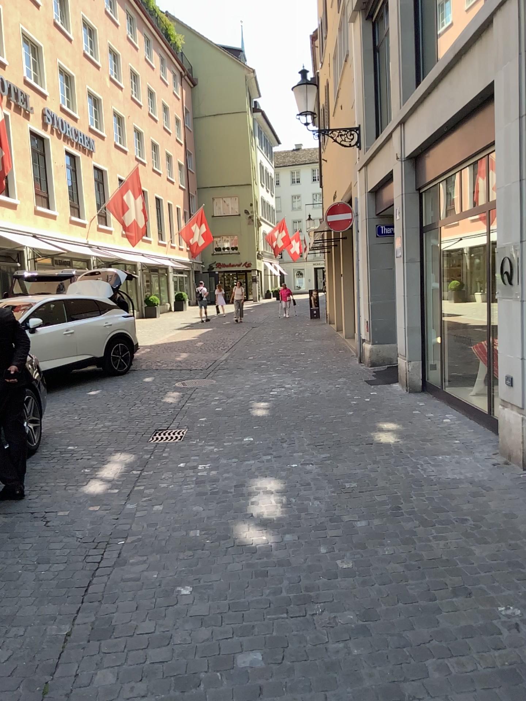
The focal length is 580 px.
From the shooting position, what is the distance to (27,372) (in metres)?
4.95

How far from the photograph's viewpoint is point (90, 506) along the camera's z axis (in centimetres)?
435

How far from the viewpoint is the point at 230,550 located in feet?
11.6

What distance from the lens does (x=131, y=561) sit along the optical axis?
347 cm

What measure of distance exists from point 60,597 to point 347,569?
1.55m

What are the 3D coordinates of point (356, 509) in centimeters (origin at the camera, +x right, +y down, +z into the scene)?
(63, 111, 402)

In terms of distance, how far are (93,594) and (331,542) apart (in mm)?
1396

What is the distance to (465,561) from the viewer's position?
3180 millimetres

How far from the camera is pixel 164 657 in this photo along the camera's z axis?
2.56m

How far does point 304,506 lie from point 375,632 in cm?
155

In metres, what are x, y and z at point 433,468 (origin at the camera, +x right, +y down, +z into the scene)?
(1.36, 0.97, 4.71)

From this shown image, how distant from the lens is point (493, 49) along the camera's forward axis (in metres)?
4.55

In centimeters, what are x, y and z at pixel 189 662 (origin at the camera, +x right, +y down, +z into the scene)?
(-32, 135, 251)

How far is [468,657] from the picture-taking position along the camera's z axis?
239 centimetres

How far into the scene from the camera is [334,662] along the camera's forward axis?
243cm
